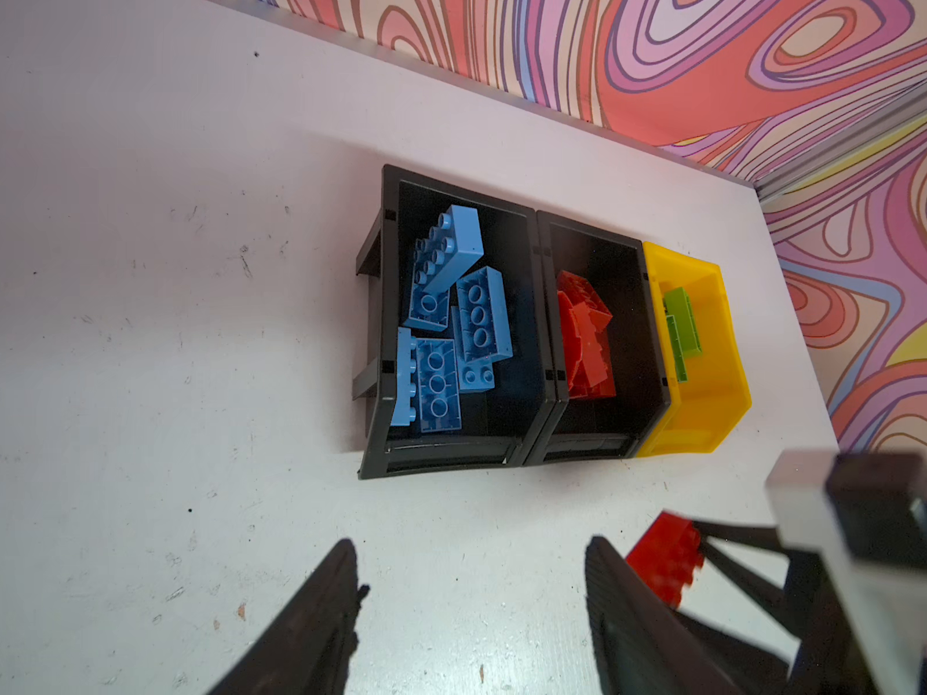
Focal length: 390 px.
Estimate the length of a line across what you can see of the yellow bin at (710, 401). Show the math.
Actual size ~ 17.9 cm
Opposite edges: (693, 452), (698, 260)
Size in pixels = sqrt((698 - 693)**2 + (452 - 260)**2) = 192 px
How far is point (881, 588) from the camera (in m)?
0.152
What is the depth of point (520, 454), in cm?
28.3
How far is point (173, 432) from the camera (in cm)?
22.6
